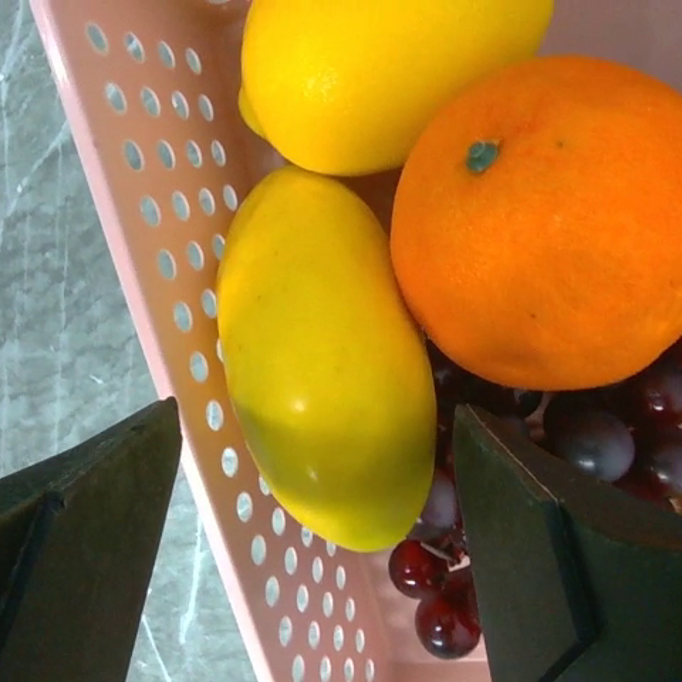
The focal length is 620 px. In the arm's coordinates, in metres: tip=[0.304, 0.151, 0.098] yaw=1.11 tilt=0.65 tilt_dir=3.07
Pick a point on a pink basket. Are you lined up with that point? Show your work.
Pink basket: at (142, 53)
Where the gripper would land, going straight down: (316, 415)
Error right in the picture ≈ -0.061 m
Error up in the picture ≈ 0.089 m
Picture right, in the arm's axes = (cos(yaw), sin(yaw)) = (cos(1.11), sin(1.11)) = (0.445, 0.896)
Picture up, in the arm's axes = (-sin(yaw), cos(yaw)) = (-0.896, 0.445)
Move = error right × picture right + error up × picture up = -0.061 × (0.445, 0.896) + 0.089 × (-0.896, 0.445) = (-0.107, -0.015) m
Target = tip + move = (0.304, 0.151) + (-0.107, -0.015) = (0.197, 0.136) m
Distance to move = √((-0.107)² + (-0.015)²) = 0.108 m
Lined up (within 0.02 m)? 0.108 ≥ 0.02, so no
